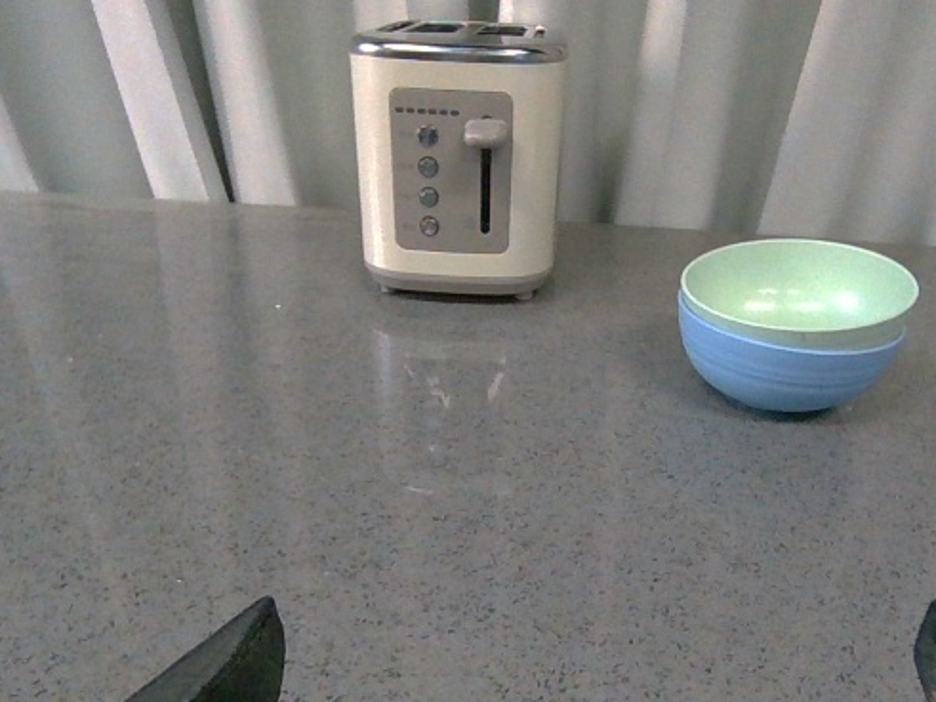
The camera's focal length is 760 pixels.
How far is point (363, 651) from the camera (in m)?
0.288
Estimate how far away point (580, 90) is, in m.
0.731
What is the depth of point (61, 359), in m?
0.497
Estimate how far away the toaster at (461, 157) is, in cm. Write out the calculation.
True span ≈ 14.2 cm
Edges: (356, 151), (558, 163)
Apparent span = √((558 − 356)² + (163 − 151)²) = 202 px
Distance = focal length × true span ÷ apparent span = 760 × 14.2 ÷ 202 = 53.4 cm
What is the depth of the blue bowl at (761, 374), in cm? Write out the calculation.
True span ≈ 10.9 cm
Edges: (684, 350), (877, 377)
Apparent span = √((877 − 684)² + (377 − 350)²) = 195 px
Distance = focal length × true span ÷ apparent span = 760 × 10.9 ÷ 195 = 42.5 cm
